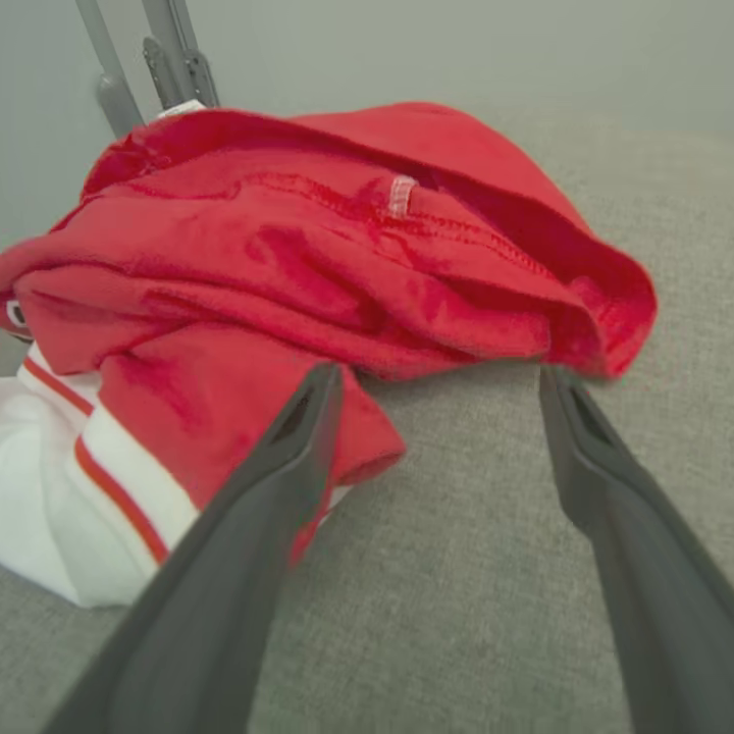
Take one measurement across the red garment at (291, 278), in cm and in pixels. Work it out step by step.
Real size ≈ 17.2 cm
Edges: (46, 357), (560, 192)
Size in pixels = sqrt((560 - 46)^2 + (357 - 192)^2) = 540 px
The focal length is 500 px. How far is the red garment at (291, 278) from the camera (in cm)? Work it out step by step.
Depth = focal length * real size / size in pixels = 500 * 17.2 / 540 = 15.9 cm
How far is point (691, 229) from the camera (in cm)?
21.3
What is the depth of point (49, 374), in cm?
16.5
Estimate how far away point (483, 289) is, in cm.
14.4
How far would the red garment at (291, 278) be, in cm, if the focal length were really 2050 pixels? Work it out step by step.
Depth = focal length * real size / size in pixels = 2050 * 17.2 / 540 = 65.3 cm
